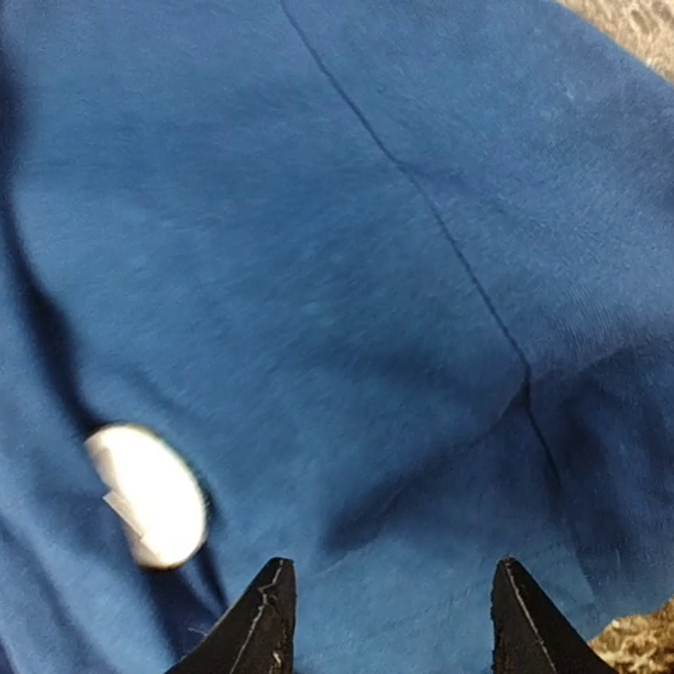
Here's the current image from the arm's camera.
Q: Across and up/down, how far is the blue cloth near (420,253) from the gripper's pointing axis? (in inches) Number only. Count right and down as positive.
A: (0.2, -2.4)
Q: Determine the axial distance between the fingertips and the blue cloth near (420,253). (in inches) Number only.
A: 1.3
